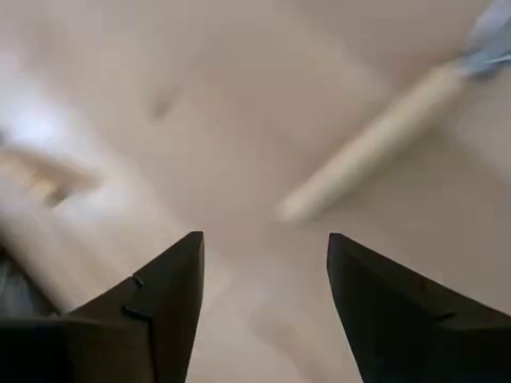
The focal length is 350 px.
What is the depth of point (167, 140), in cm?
20.7
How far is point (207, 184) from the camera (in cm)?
20.3
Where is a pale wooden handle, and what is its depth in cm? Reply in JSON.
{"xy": [412, 116], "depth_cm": 14.4}
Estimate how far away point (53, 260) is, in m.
0.302
